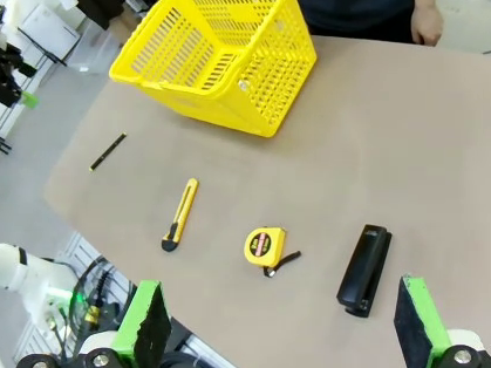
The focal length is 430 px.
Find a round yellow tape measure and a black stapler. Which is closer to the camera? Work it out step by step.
Round yellow tape measure: pixel (265, 244), depth ≈ 63.6 cm
Black stapler: pixel (355, 294), depth ≈ 49.8 cm
Depths: 49.8 < 63.6
Closer to the camera: black stapler
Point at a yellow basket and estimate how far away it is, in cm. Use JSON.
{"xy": [223, 53], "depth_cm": 94.7}
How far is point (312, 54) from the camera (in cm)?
76.3
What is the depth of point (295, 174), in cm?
69.6
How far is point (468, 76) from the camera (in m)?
0.620
